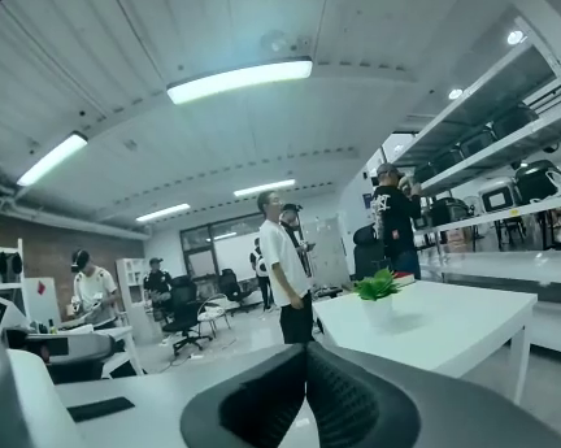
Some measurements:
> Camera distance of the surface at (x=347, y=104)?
Roughly 2.68 meters
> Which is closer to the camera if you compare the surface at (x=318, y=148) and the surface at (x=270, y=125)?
The surface at (x=270, y=125)
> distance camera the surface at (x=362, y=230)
Roughly 1.77 meters
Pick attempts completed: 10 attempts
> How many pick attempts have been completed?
10 attempts have been completed.
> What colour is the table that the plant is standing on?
The table is white.
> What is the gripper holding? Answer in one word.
Nothing
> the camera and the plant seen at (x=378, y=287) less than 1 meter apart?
Yes
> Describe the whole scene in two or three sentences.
This is a bright indoor workspace with long ceiling lights, where several people are standing around. A table with a green potted plant on it is near the front, and shelves holding dark equipment line the right side. Desks and office chairs can be seen further back on the left.
